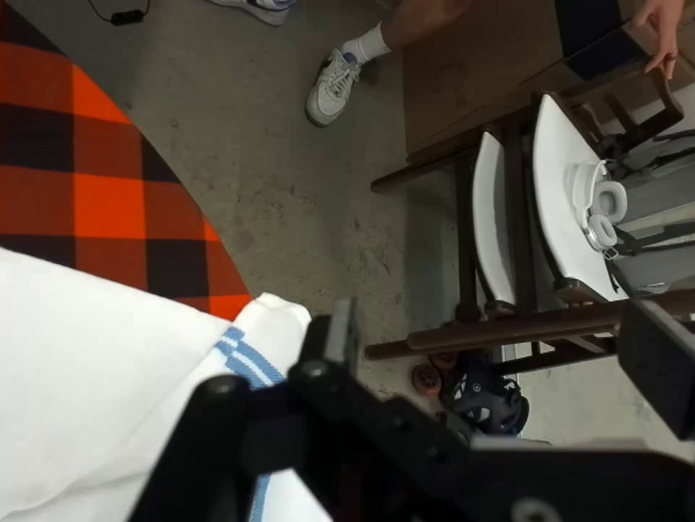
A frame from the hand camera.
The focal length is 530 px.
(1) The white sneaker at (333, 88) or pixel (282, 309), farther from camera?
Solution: The white sneaker at (333, 88)
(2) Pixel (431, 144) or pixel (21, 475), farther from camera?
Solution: Pixel (431, 144)
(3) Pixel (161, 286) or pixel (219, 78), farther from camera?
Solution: Pixel (219, 78)
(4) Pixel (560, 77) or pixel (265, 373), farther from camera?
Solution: Pixel (560, 77)
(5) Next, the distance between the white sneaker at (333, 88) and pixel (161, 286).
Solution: 123.2 centimetres
